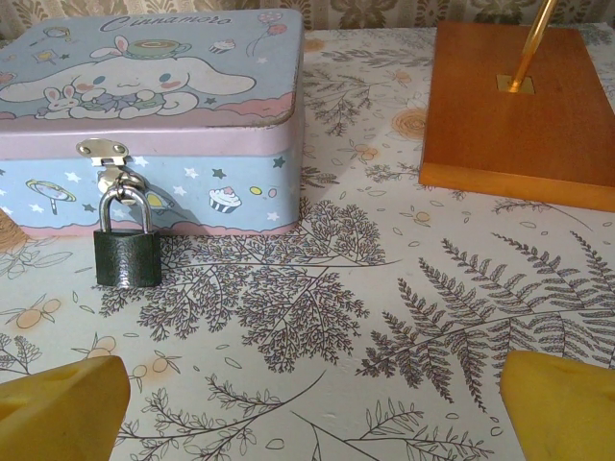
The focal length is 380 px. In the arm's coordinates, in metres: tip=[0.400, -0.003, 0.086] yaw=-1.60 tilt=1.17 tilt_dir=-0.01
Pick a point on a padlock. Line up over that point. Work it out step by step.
Padlock: pixel (128, 257)
Where the gripper would land: (322, 443)
Gap right in the picture ≈ -0.092 m
Gap up in the picture ≈ 0.078 m
Picture right, in the arm's axes = (cos(yaw), sin(yaw)) = (cos(-1.60), sin(-1.60)) = (-0.029, -1.000)
Picture up, in the arm's axes = (-sin(yaw), cos(yaw)) = (1.000, -0.029)
Move = gap right * picture right + gap up * picture up = -0.092 * (-0.029, -1.000) + 0.078 * (1.000, -0.029) = (0.081, 0.090) m
Goal = tip + move = (0.400, -0.003) + (0.081, 0.090) = (0.481, 0.087) m
Distance to move = sqrt(0.081^2 + 0.090^2) = 0.121 m
Lined up to begin with (within 0.02 m)? 0.121 >= 0.02, so no
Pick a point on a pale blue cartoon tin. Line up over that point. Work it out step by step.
Pale blue cartoon tin: pixel (154, 106)
Where the gripper would land: (322, 443)
Gap right in the picture ≈ -0.072 m
Gap up in the picture ≈ 0.122 m
Picture right, in the arm's axes = (cos(yaw), sin(yaw)) = (cos(-1.60), sin(-1.60)) = (-0.029, -1.000)
Picture up, in the arm's axes = (-sin(yaw), cos(yaw)) = (1.000, -0.029)
Move = gap right * picture right + gap up * picture up = -0.072 * (-0.029, -1.000) + 0.122 * (1.000, -0.029) = (0.124, 0.068) m
Goal = tip + move = (0.400, -0.003) + (0.124, 0.068) = (0.524, 0.065) m
Distance to move = sqrt(0.124^2 + 0.068^2) = 0.141 m
Lined up to begin with (within 0.02 m)? 0.141 >= 0.02, so no
